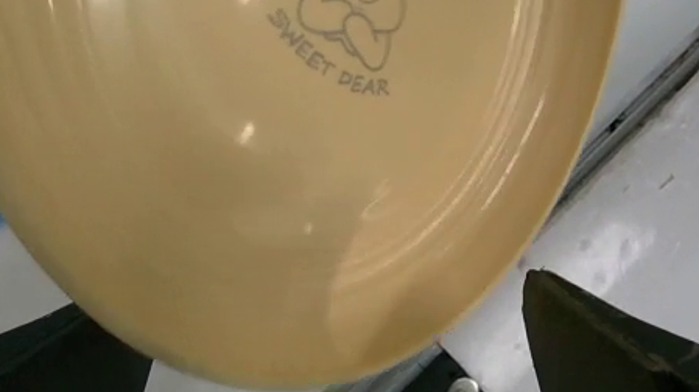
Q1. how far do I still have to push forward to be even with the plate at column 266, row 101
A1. 0.034 m.

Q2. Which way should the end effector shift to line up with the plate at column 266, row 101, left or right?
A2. Left.

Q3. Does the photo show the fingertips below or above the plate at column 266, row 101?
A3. Below.

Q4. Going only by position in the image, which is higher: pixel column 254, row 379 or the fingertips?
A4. The fingertips.

